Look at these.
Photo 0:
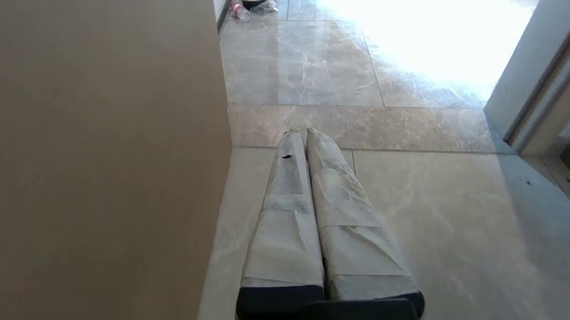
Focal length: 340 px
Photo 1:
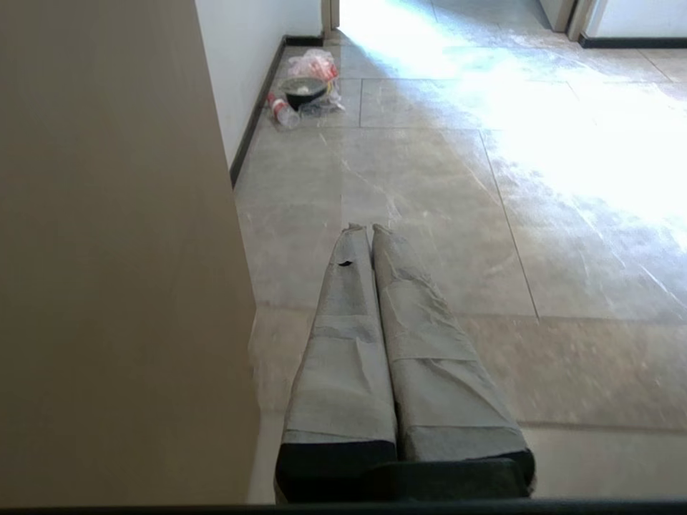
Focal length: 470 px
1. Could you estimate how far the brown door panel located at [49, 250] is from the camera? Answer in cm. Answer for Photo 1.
25.6cm
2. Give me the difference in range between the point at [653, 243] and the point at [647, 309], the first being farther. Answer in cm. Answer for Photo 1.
15.8cm
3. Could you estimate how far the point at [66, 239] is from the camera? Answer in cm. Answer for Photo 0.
30.5cm
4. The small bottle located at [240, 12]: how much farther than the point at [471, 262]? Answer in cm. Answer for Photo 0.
103.2cm
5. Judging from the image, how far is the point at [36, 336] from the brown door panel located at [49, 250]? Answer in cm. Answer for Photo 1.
4.8cm
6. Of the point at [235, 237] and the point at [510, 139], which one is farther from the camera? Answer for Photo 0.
the point at [510, 139]
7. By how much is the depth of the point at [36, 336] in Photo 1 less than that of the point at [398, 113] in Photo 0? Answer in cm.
106.5cm
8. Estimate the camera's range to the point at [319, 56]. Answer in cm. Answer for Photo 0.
162.7cm
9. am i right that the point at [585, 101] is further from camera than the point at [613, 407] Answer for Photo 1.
yes
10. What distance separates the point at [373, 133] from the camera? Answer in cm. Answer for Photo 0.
122.9cm
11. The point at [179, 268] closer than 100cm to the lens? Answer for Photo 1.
yes
